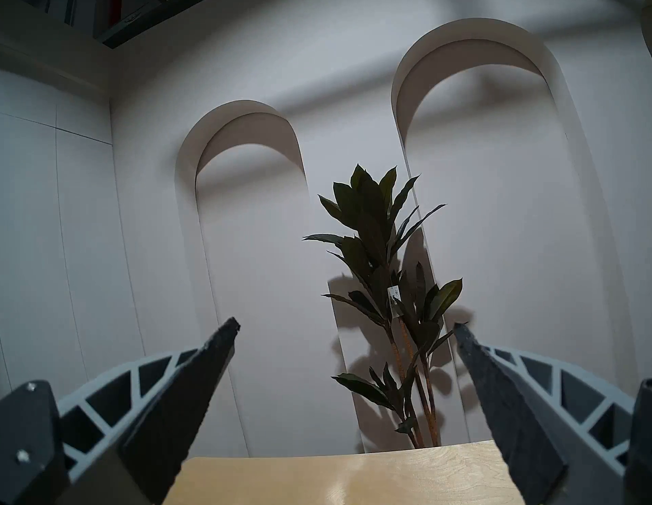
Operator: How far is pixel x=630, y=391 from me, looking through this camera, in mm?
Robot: 1212 millimetres
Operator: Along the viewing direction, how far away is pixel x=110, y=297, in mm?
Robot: 1797 millimetres
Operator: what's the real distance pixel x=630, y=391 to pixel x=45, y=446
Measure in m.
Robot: 1.945 metres
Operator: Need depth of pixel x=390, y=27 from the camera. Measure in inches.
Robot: 59.7 inches
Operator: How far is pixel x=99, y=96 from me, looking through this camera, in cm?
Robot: 195.2 centimetres
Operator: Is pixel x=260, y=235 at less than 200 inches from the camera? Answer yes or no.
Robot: Yes
